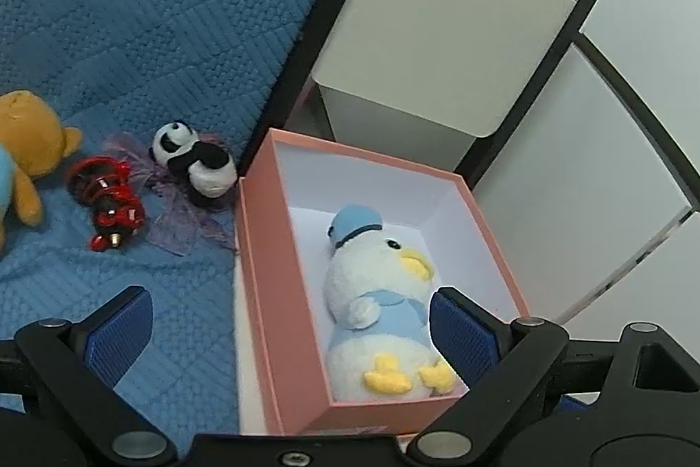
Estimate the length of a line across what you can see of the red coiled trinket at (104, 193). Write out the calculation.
True size ≈ 10.2 cm
Edge pixels: (90, 156), (124, 245)
Size in pixels = √((124 - 90)² + (245 - 156)²) = 95 px
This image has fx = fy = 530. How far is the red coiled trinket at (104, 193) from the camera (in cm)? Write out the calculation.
Depth = focal length × true size / size in pixels = 530 × 10.2 / 95 = 56.9 cm
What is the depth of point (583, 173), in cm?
63.5
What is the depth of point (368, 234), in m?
0.575
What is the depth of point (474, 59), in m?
0.610
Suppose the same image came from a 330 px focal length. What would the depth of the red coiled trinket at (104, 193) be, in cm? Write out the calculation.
Depth = focal length × true size / size in pixels = 330 × 10.2 / 95 = 35.4 cm
